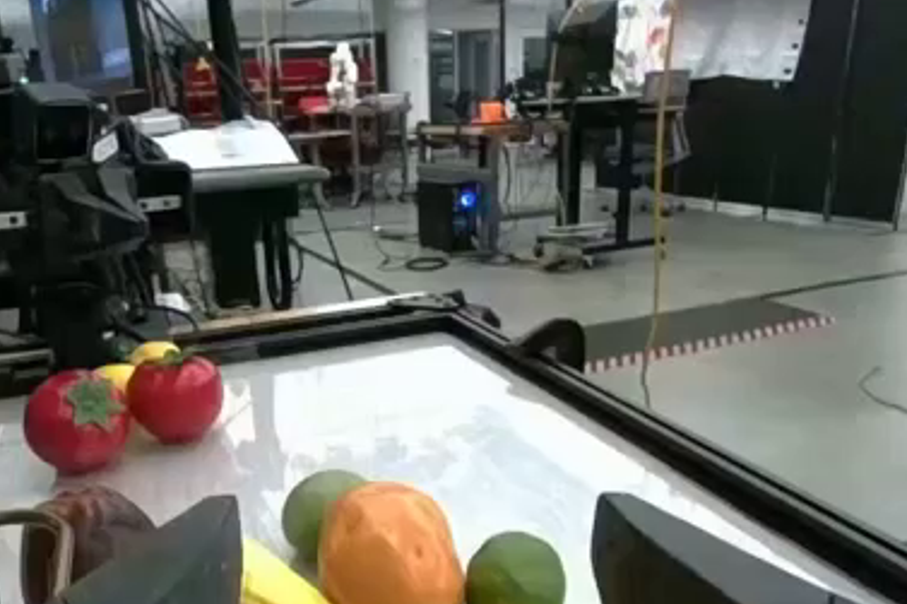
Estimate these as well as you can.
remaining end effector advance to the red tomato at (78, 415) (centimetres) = 38.1
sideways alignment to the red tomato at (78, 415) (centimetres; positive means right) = -18.9
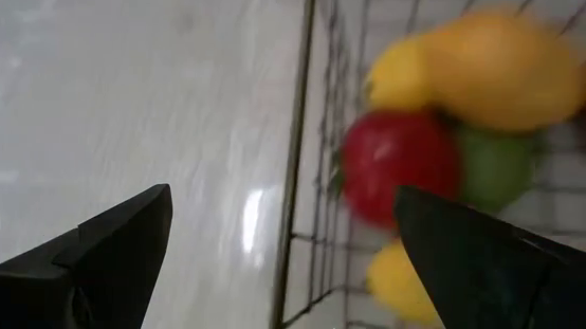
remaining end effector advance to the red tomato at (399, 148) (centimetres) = 5.4
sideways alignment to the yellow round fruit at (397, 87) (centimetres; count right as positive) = +6.6
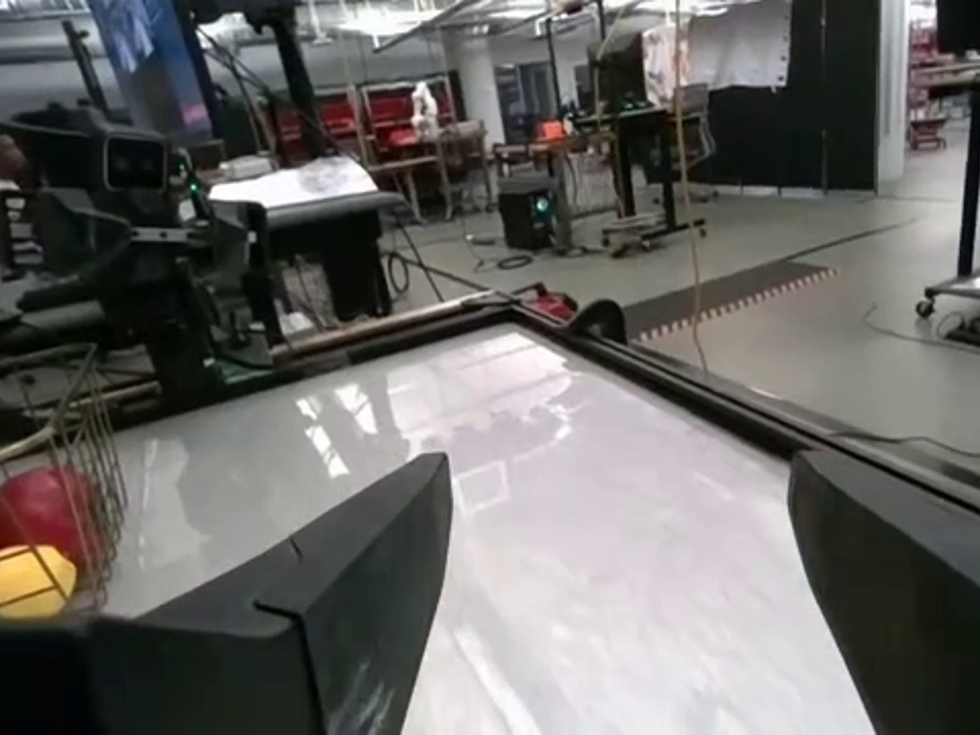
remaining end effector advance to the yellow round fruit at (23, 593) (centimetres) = 19.3
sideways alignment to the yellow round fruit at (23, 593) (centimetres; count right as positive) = -30.3
